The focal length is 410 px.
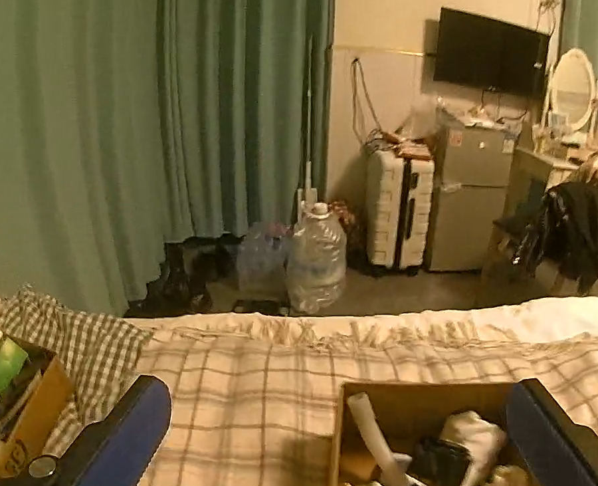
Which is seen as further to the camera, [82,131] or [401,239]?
[401,239]

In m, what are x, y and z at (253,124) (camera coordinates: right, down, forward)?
(-0.259, -0.655, 2.204)

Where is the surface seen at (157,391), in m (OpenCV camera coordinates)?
(-0.039, 0.039, 0.101)

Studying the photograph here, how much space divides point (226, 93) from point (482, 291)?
168.1 centimetres

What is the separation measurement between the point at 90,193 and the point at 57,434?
105.6 cm

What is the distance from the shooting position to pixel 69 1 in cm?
96.1

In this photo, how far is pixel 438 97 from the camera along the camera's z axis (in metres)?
2.10

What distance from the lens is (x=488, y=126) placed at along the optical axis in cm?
183.3

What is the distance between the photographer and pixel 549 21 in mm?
1895

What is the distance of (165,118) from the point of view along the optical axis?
2091mm

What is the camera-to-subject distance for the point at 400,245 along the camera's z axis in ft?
6.65

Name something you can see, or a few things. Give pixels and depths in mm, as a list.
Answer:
- checked pillow (88, 341): 600 mm
- black pouch (444, 464): 352 mm
- white tube (377, 437): 408 mm
- white cloth (474, 434): 389 mm

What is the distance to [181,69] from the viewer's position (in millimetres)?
2029

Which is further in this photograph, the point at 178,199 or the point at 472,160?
the point at 178,199

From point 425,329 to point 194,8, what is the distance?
2014mm

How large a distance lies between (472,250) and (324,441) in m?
1.86

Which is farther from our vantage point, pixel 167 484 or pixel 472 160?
pixel 472 160

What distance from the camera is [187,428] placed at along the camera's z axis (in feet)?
1.50
